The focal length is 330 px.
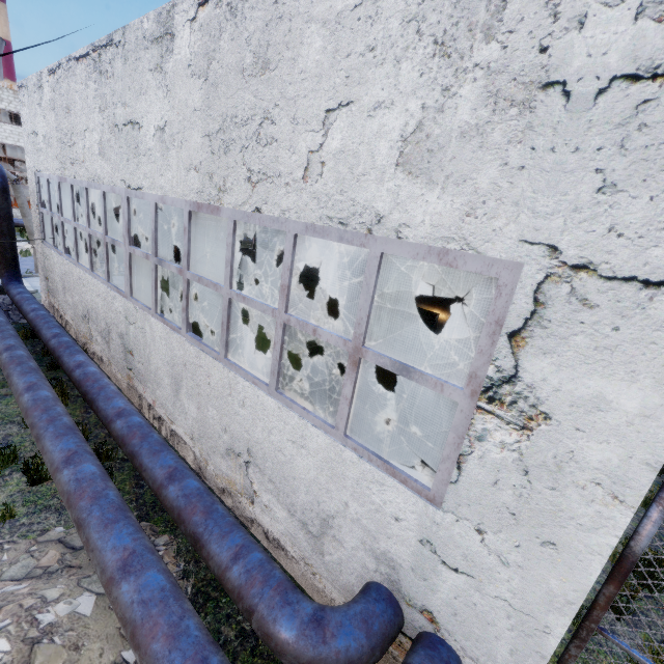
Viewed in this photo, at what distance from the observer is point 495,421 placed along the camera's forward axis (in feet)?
9.44

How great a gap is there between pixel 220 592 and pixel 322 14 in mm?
7302

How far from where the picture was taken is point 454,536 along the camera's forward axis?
328 cm

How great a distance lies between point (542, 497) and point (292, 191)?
3.99 m

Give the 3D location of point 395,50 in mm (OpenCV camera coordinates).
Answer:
(571, -2520, 2971)

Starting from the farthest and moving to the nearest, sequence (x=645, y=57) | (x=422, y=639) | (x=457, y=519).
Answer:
1. (x=422, y=639)
2. (x=457, y=519)
3. (x=645, y=57)

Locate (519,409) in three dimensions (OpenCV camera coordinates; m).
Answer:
(1.55, 0.64, 2.74)

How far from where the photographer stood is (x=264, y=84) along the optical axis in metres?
4.06

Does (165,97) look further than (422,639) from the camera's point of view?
Yes

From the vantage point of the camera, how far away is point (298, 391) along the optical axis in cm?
616

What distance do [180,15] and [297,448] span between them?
661 cm

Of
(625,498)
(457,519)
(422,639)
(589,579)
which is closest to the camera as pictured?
(625,498)

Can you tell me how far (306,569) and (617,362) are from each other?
4.81 meters

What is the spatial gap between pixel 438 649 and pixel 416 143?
5011mm

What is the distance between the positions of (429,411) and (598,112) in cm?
937

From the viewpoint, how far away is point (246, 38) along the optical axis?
414cm

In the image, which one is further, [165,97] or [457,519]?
[165,97]

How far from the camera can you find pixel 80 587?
4273mm

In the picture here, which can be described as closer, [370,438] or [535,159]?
[535,159]

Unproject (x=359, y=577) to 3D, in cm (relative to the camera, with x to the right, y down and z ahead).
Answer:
(35, 312, 421)

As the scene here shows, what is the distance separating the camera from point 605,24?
2100mm

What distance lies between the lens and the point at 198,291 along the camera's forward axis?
827 cm

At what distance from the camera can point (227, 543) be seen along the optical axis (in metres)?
4.16
